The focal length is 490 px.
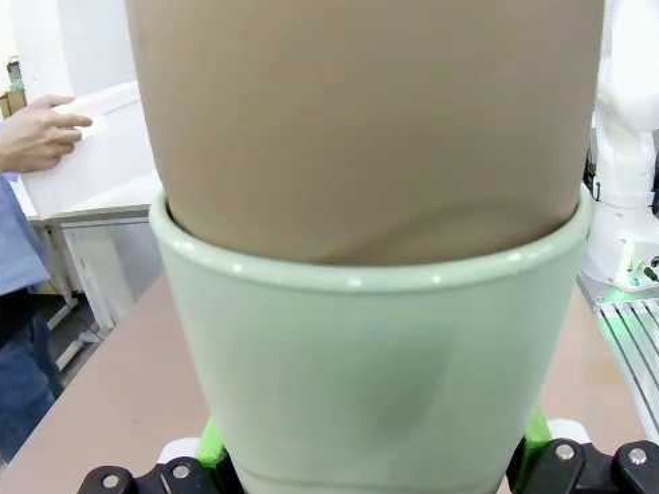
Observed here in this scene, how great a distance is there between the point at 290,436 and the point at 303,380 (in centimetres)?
1.4

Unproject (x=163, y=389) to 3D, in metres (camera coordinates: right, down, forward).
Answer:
(-0.179, 0.155, 0.490)

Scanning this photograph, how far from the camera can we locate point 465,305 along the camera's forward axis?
0.198 feet

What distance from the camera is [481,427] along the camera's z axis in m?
0.077

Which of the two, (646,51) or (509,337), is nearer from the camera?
(509,337)

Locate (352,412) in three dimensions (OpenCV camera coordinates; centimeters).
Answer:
(0.3, 2.5, 7.0)

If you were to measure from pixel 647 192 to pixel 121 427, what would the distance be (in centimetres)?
84.8

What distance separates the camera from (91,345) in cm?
224.1

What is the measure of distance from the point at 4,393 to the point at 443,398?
2.570ft

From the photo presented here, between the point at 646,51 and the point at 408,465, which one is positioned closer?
the point at 408,465

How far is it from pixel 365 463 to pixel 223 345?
0.103ft

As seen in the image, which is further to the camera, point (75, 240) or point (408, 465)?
point (75, 240)

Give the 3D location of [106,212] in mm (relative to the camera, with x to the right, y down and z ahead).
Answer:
(-571, -87, 1157)

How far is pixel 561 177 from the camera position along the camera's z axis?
0.063 m

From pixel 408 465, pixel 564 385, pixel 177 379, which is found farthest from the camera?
pixel 177 379

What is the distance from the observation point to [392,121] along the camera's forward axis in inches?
2.09

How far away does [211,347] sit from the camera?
0.246ft

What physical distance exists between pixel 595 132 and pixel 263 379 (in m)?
0.873

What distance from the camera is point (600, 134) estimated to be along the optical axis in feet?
2.411

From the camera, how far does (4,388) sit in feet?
2.016

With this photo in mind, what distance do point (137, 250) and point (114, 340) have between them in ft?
5.422

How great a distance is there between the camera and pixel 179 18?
0.173 feet

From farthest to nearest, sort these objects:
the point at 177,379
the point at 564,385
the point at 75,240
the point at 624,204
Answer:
1. the point at 75,240
2. the point at 624,204
3. the point at 177,379
4. the point at 564,385
